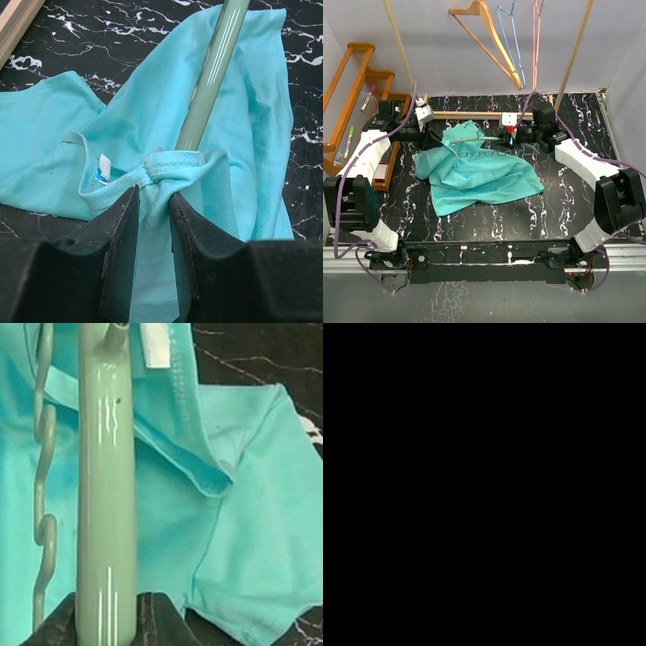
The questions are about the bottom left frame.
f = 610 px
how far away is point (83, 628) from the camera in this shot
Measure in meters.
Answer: 0.112 m
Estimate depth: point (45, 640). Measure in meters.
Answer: 0.105 m
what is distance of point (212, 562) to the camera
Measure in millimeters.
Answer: 366 mm
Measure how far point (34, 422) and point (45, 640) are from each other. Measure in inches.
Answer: 8.9 in
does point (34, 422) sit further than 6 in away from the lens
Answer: yes
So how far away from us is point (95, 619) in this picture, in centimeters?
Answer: 11.2 cm
